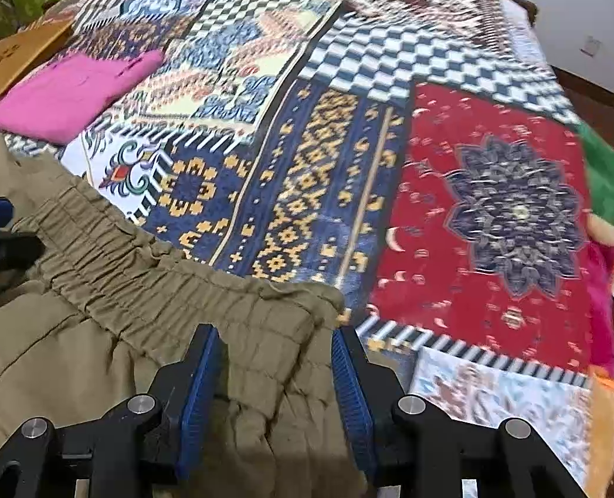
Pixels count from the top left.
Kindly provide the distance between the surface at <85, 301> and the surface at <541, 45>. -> 176.8 cm
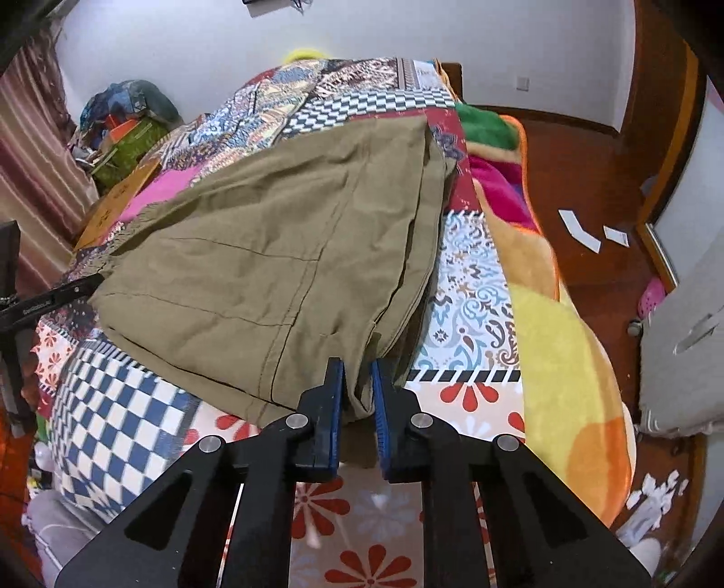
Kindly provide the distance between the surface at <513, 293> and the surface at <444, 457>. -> 14.7 cm
